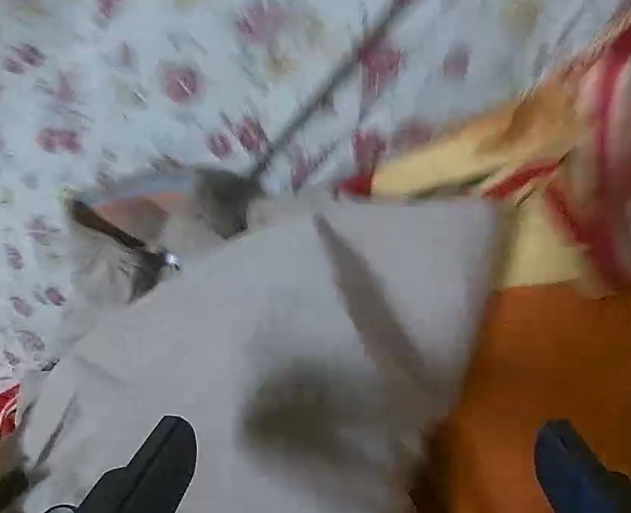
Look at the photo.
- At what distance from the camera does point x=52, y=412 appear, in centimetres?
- Point x=52, y=412 sits about 28.2 cm away.
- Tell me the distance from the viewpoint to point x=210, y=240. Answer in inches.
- The depth is 10.2 in.
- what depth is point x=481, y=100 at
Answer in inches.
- Roughly 9.5 in.
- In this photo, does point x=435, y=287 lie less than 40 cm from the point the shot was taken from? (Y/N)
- Y
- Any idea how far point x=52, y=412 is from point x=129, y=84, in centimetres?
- They're about 23.5 cm apart.
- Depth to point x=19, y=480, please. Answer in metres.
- Close to 0.276 m.
